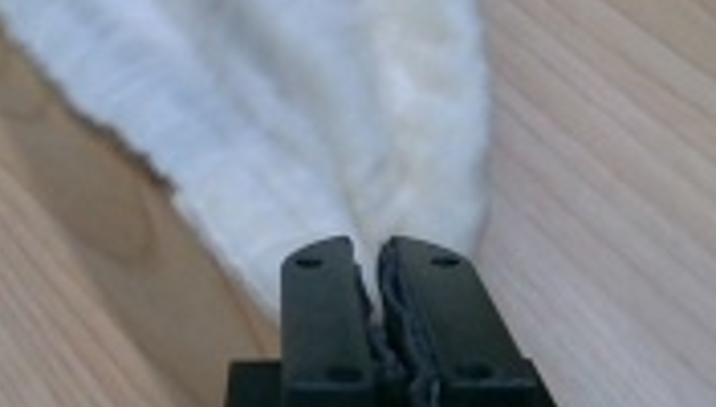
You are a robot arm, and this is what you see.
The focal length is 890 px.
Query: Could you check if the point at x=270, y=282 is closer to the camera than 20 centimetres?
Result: Yes.
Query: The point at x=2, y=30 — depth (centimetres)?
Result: About 16.8 centimetres.
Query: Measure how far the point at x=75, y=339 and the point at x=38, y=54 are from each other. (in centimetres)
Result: Straight line: 5.8 centimetres.
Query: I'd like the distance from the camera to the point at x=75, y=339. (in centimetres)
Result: 13.8 centimetres, roughly.
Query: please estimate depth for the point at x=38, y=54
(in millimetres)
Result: It's roughly 164 millimetres from the lens.
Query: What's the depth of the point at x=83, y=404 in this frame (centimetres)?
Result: It's 13.3 centimetres away.
